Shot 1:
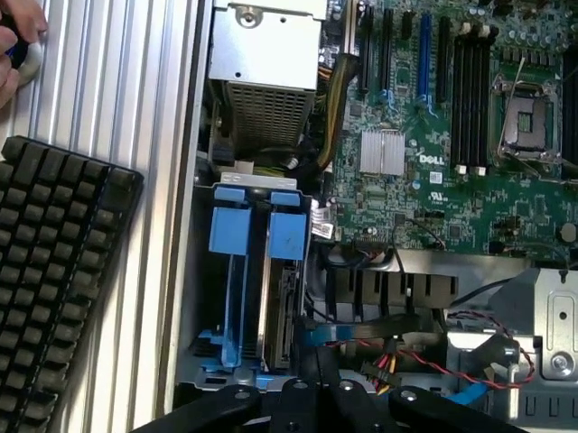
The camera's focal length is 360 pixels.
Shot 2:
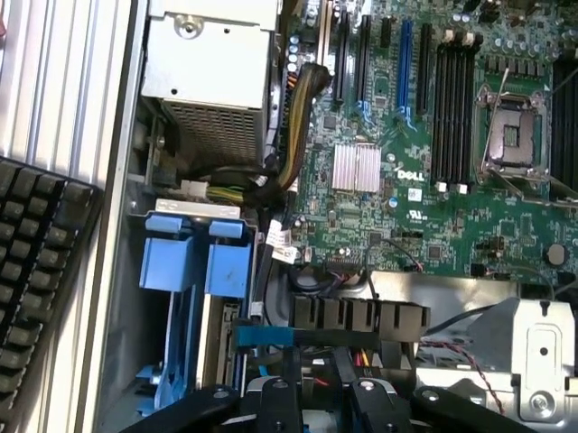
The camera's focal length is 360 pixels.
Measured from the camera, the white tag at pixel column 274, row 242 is 261 mm away.
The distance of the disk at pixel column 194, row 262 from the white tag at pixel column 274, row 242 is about 75 mm.
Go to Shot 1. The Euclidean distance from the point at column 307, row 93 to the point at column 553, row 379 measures 282 mm.
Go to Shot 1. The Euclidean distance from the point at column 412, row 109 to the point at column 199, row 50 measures 242 mm.
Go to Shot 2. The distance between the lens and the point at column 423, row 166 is 339 mm.
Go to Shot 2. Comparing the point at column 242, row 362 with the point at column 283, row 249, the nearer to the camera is the point at column 242, row 362.
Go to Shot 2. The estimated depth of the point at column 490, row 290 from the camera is 348 mm.
